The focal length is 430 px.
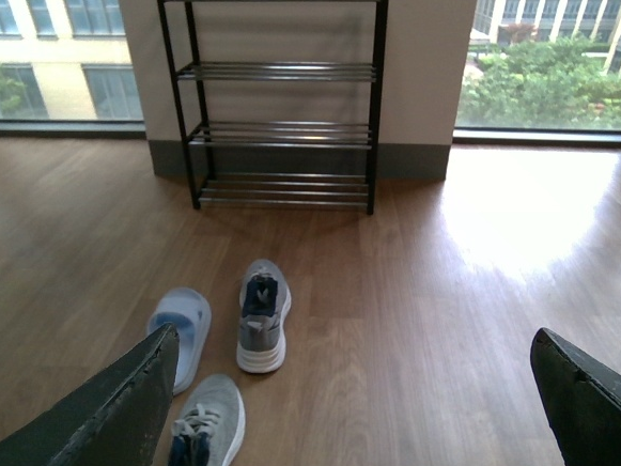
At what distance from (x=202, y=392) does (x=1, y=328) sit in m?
0.469

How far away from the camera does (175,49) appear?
1179 millimetres

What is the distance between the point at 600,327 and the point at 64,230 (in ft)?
4.072

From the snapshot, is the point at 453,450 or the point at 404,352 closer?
the point at 453,450

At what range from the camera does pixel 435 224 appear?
3.738 feet

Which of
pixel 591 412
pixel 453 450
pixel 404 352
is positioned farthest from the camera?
pixel 404 352

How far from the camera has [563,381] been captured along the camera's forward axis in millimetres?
84

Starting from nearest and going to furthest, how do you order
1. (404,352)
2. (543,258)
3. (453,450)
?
(453,450) → (404,352) → (543,258)

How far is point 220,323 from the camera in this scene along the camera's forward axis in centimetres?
82.0

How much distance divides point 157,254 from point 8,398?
41.2cm

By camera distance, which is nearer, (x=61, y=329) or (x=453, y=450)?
(x=453, y=450)

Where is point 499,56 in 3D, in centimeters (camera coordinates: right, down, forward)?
(70.3, -65.8, 157.0)

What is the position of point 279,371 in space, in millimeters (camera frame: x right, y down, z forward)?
(-53, 236, 719)

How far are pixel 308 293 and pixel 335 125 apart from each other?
0.595 meters

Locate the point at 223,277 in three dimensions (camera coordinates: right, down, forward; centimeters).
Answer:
(-19.0, 9.8, 93.8)

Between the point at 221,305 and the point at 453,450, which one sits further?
the point at 221,305

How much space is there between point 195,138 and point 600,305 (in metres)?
1.135

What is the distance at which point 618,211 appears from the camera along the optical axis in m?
1.194

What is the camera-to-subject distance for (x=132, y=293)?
0.891m

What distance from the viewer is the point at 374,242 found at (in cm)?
106.3

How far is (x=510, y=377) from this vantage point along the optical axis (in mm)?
702

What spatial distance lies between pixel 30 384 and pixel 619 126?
2054 millimetres

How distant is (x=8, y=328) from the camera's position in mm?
805
